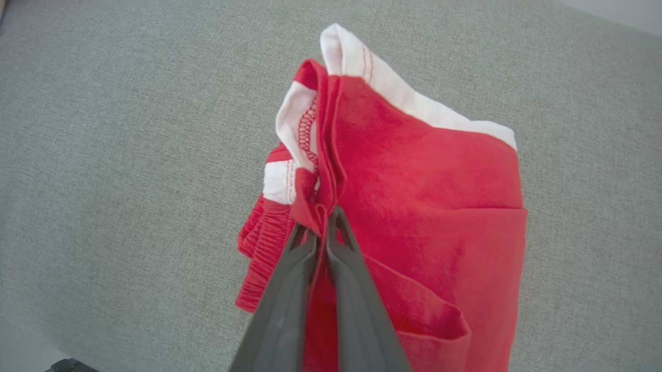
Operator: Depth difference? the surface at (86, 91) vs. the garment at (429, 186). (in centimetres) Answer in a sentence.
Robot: It's 3 cm farther away.
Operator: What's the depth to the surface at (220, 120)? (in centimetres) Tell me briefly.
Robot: Close to 19 cm.
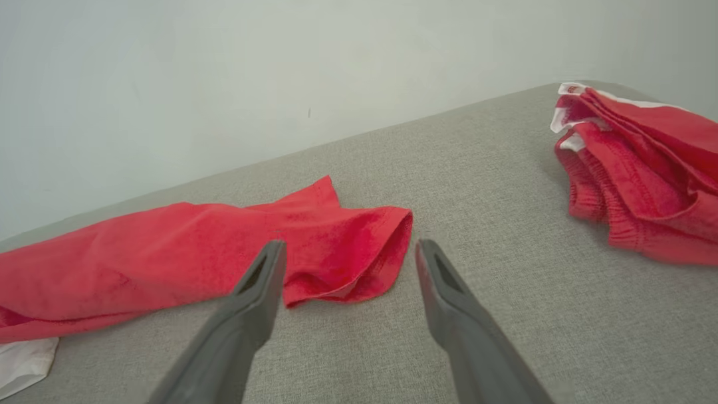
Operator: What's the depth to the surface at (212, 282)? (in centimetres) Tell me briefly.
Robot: Close to 21 cm.
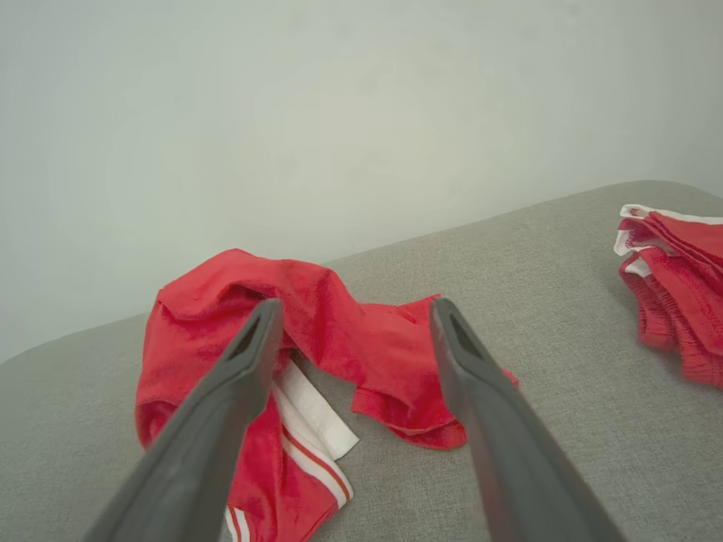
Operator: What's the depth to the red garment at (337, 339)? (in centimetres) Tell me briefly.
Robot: Close to 24 cm.
